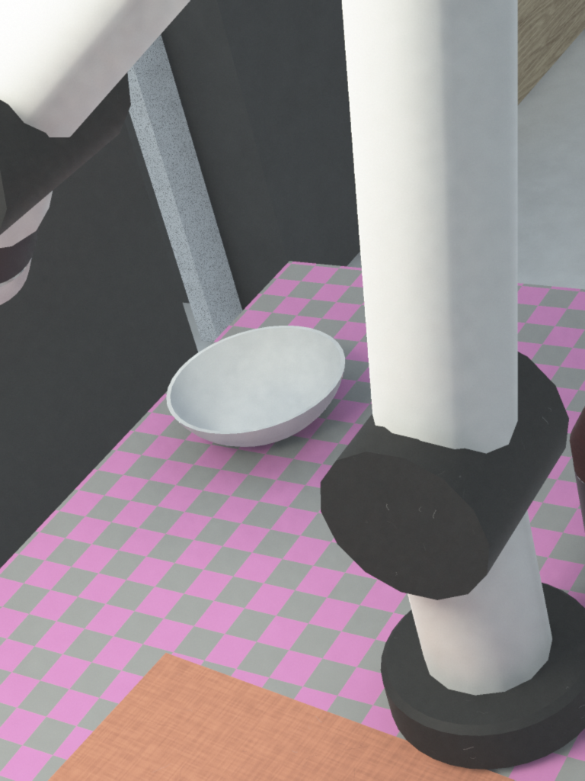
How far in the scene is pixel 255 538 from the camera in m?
1.093

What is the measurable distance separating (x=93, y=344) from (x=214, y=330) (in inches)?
42.04

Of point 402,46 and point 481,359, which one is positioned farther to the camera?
point 481,359

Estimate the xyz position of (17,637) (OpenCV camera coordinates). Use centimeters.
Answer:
(-18.5, 16.6, 106.5)

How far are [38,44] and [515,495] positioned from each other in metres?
0.318

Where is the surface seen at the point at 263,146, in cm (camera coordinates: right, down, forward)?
(-4.4, -36.2, 235.5)

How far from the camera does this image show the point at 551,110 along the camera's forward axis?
2.901 m

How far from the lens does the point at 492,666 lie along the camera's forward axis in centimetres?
86.4

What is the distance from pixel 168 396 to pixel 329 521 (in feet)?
1.291

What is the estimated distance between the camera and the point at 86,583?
43.15 inches

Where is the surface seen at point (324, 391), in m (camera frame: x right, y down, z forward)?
(0.024, 0.001, 1.200)

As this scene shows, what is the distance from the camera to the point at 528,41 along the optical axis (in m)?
2.945

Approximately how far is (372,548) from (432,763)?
15.0cm

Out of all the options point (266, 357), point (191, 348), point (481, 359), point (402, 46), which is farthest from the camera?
point (191, 348)

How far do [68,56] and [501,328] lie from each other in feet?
0.770

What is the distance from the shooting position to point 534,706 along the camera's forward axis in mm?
860

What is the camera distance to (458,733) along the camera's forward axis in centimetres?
86.2

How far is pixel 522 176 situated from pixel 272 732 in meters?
1.915

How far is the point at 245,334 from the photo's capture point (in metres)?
1.245

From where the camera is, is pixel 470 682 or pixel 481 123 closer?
pixel 481 123

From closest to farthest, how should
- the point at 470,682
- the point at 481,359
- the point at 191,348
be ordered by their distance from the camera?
the point at 481,359 → the point at 470,682 → the point at 191,348

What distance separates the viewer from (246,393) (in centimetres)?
123.6

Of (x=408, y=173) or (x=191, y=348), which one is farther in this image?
(x=191, y=348)
